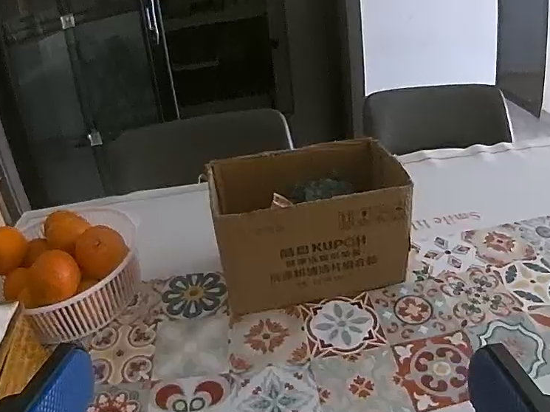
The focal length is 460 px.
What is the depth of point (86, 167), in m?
1.83
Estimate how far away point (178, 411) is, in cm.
45.1
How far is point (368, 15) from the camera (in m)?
1.55
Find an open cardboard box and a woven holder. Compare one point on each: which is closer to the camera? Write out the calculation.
Open cardboard box: at (311, 225), depth ≈ 51.2 cm
Woven holder: at (8, 369), depth ≈ 40.6 cm
Compare the depths: 40.6 < 51.2
Closer to the camera: woven holder
